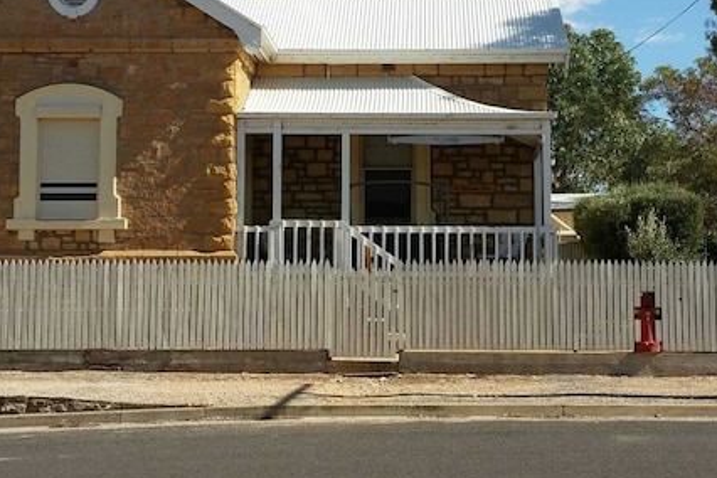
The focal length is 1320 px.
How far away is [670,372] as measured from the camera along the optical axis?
1597 centimetres

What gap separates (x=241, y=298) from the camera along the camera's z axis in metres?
16.2

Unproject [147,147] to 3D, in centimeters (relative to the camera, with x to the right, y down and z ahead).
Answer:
(-303, -132, 1878)

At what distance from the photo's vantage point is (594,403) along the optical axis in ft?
45.5

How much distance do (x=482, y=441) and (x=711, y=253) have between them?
1138 centimetres

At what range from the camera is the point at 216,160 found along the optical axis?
738 inches

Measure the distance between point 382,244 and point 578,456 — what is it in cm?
694

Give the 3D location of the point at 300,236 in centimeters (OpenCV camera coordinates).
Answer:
(-94, -4, 2128)

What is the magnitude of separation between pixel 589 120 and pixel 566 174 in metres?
1.76

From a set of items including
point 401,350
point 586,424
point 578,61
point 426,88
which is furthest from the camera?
point 578,61

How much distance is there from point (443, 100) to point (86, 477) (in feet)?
36.3

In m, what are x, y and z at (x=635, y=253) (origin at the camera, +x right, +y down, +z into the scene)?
(4.00, 0.20, 19.19)

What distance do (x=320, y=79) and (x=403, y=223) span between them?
2.94 metres

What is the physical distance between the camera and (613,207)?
20.0 metres

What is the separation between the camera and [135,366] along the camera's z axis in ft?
53.3

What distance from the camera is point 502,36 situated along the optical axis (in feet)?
74.8

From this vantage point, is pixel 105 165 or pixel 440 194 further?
pixel 440 194

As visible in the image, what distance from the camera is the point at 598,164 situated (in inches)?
1539

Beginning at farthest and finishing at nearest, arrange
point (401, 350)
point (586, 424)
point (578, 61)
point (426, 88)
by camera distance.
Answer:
point (578, 61) > point (426, 88) > point (401, 350) > point (586, 424)

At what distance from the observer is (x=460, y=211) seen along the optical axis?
73.8 feet

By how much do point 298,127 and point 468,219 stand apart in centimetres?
441

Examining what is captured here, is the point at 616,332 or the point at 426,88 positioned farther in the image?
the point at 426,88
